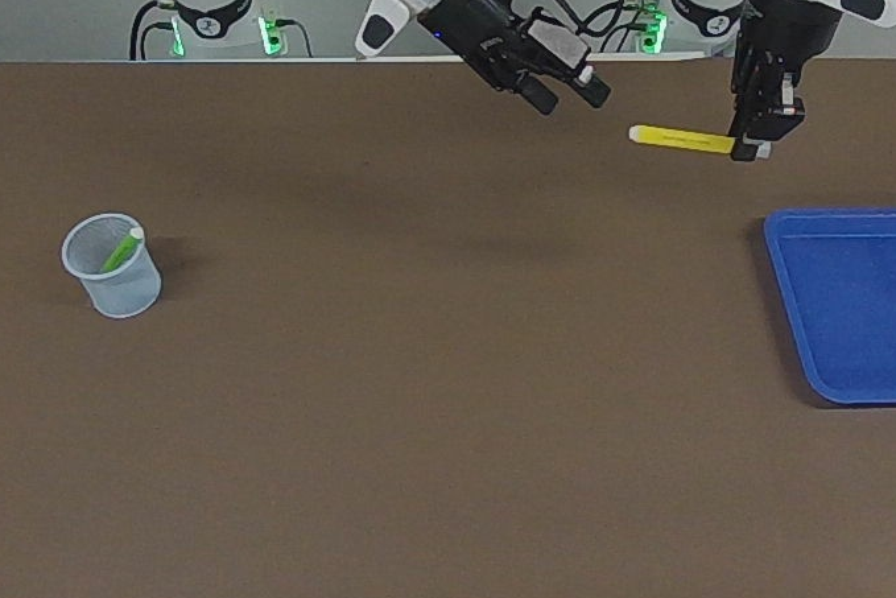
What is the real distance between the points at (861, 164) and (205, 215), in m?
0.904
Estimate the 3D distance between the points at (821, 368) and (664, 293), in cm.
19.7
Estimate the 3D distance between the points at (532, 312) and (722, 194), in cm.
32.3
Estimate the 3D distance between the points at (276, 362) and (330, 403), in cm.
8.4
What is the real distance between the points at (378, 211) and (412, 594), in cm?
47.3
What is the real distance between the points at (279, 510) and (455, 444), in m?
0.199
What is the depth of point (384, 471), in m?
0.880
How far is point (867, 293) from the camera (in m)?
1.011
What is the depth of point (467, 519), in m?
0.852
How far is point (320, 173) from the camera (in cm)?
111.4
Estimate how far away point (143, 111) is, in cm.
117.1
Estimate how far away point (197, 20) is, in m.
1.279
